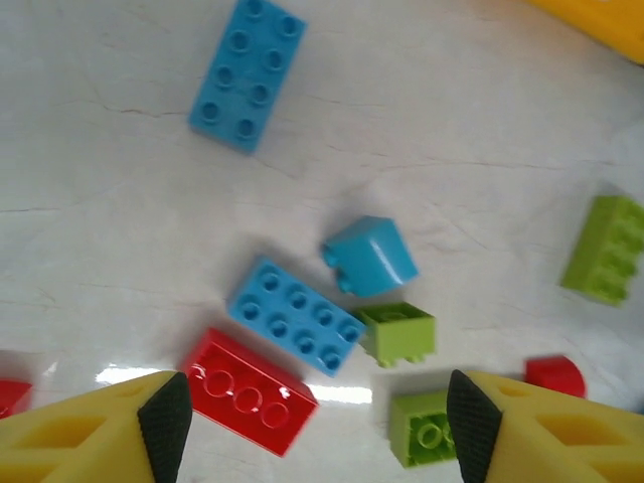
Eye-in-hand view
Prompt: How far away from the viewer does the blue brick at (x=296, y=315) sit? Answer in cm.
Response: 18.8

Prompt: Give me the depth of point (x=342, y=316). Answer in cm.
Response: 19.5

Prompt: what is distance between the red brick at (x=250, y=390) and point (x=496, y=25)
Answer in cm.
Response: 23.7

Prompt: depth of point (x=548, y=94)
Answer in cm.
Response: 23.6

Prompt: Camera distance of the red brick at (x=250, y=390)? Answer in cm.
Response: 18.4

Prompt: Depth to point (x=496, y=25), please. Answer in cm.
Response: 22.2

Prompt: Tell me how far it is between point (x=138, y=436) and the blue brick at (x=296, y=315). Answer in cm.
Response: 12.2

Prompt: Compare the depth of point (x=360, y=435) and point (x=138, y=436); which is closer to the camera?
Response: point (x=138, y=436)

